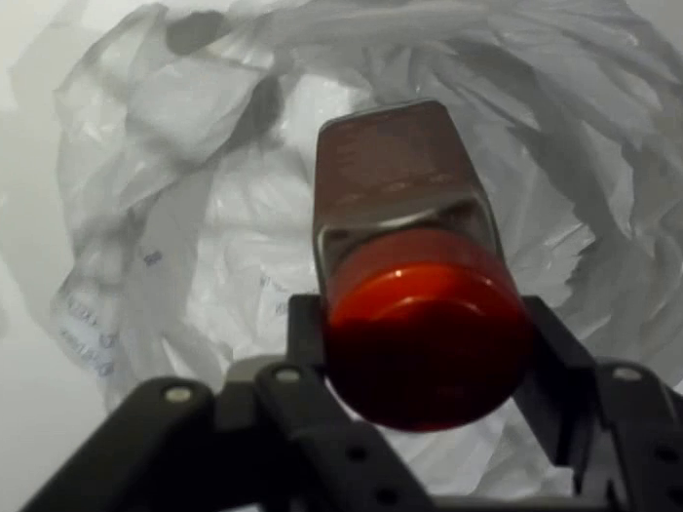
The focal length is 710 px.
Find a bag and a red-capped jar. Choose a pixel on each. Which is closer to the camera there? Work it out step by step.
Bag: at (199, 98), depth: about 24.7 cm
Red-capped jar: at (428, 322), depth: about 15.1 cm
Depths: 15.1 < 24.7
Closer to the camera: red-capped jar
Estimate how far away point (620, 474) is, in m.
0.09
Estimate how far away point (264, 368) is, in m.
0.13
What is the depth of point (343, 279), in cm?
16.0
